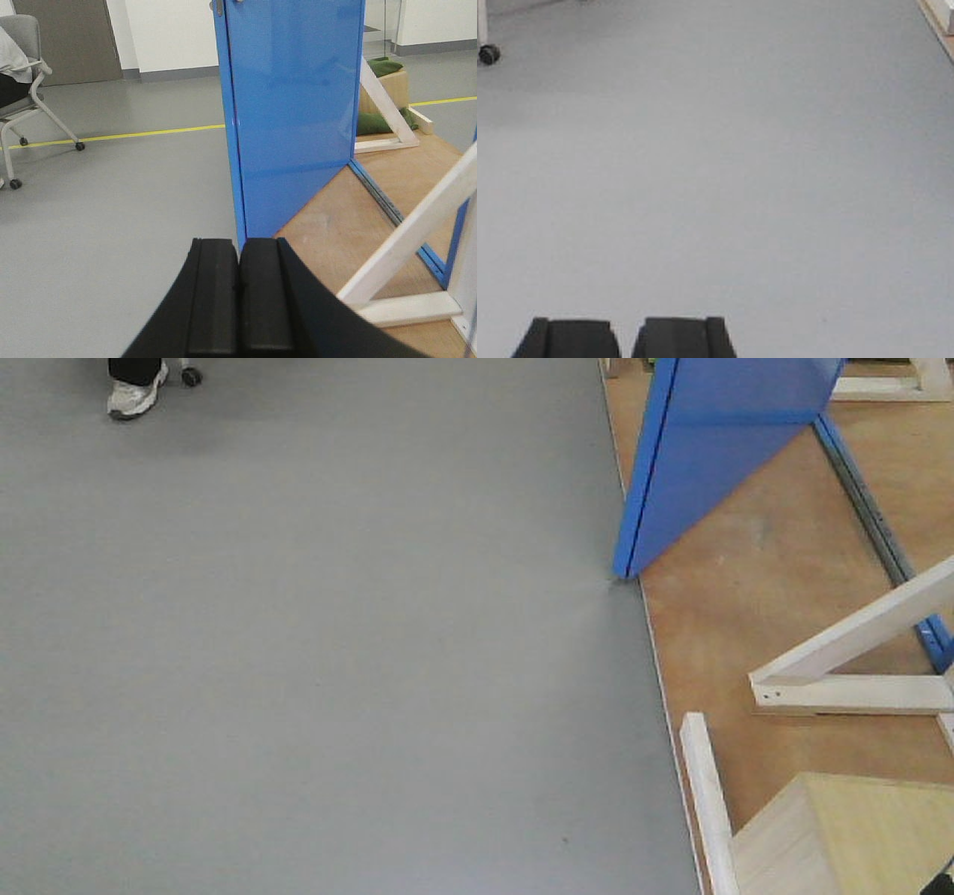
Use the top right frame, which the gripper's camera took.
In this photo, of the spot at column 934, row 266 and the spot at column 690, row 156, the more distant one is the spot at column 690, row 156.
The z-distance from the camera to the spot at column 601, row 113 is 6 ft.
The 3D distance between the spot at column 601, row 113 and the spot at column 542, row 168 comes to 1 ft.
Between the spot at column 638, row 310 and the spot at column 571, row 77, the one more in the foreground is the spot at column 638, row 310.
